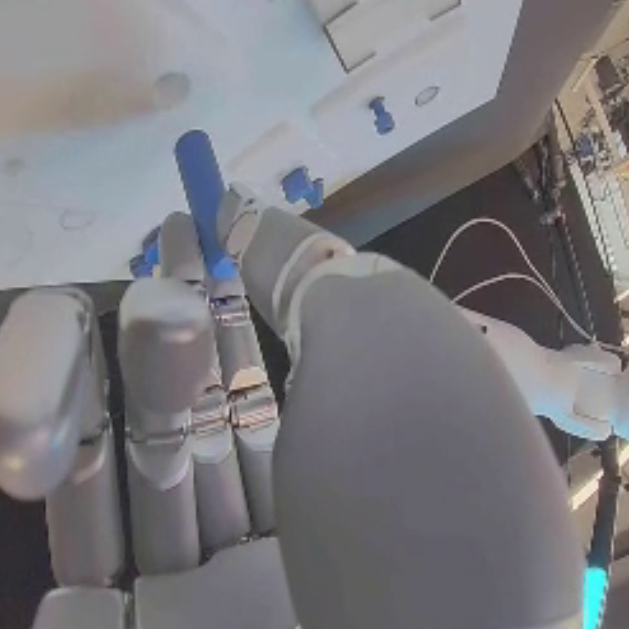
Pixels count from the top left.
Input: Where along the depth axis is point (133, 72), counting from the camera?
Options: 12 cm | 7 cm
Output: 12 cm
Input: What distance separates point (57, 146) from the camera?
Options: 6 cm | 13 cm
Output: 13 cm
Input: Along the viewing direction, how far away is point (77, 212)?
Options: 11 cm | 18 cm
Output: 18 cm
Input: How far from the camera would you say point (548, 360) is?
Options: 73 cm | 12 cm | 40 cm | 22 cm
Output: 40 cm
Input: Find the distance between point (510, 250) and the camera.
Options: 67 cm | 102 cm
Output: 67 cm
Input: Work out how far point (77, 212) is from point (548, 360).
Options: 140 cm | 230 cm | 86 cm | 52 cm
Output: 52 cm
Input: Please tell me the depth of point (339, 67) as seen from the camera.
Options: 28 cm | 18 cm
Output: 18 cm
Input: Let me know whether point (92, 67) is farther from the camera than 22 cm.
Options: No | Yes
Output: No
